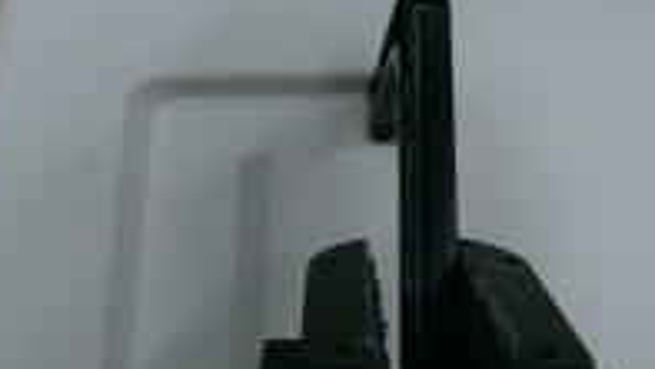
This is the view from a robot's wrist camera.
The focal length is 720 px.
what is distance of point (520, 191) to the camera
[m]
Close to 0.147 metres.
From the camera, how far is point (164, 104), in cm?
Approximately 16.2 centimetres.
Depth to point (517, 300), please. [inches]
Its depth is about 3.3 inches.
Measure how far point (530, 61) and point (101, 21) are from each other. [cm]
Just about 9.4 centimetres.
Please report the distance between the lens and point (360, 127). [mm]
I'd say 156 millimetres.
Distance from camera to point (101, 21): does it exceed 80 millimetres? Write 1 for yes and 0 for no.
1
